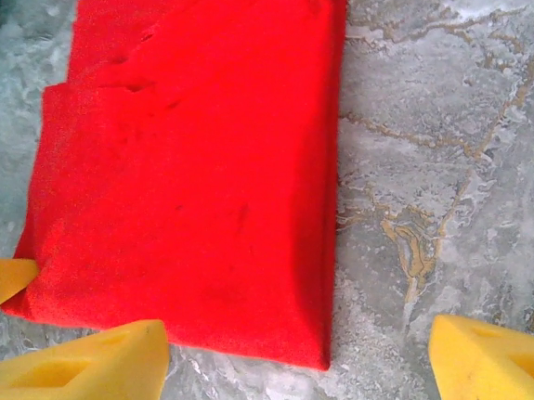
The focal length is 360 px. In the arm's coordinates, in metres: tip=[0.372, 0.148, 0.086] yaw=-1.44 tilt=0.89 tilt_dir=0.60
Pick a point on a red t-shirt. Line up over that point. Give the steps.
Red t-shirt: at (183, 180)
Spot straight below the gripper: (379, 327)
Offset right in the image ≈ -0.110 m
Offset up in the image ≈ 0.085 m
Image right, in the arm's axes = (cos(yaw), sin(yaw)) = (cos(-1.44), sin(-1.44)) = (0.130, -0.991)
Image up, in the arm's axes = (-sin(yaw), cos(yaw)) = (0.991, 0.130)
Move = offset right * image right + offset up * image up = -0.110 * (0.130, -0.991) + 0.085 * (0.991, 0.130) = (0.070, 0.120) m
Target = tip + move = (0.372, 0.148) + (0.070, 0.120) = (0.442, 0.268) m
Distance to move = sqrt(0.070^2 + 0.120^2) = 0.139 m
Lined up before the move (within 0.02 m)? 0.139 >= 0.02, so no
